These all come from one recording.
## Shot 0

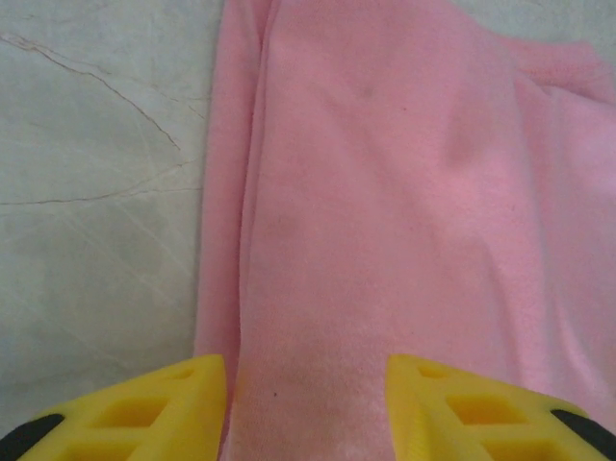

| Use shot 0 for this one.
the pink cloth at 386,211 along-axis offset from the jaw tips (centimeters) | 5.3 |
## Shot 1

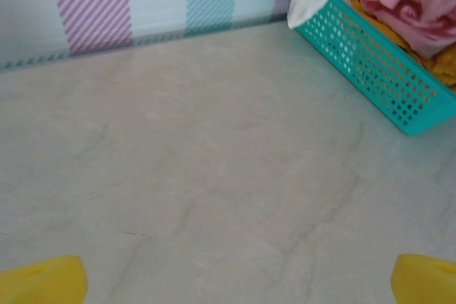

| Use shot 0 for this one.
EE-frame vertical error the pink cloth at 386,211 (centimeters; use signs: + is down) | -2.1 |
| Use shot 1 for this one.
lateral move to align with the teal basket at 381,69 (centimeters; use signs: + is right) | +20.5 |
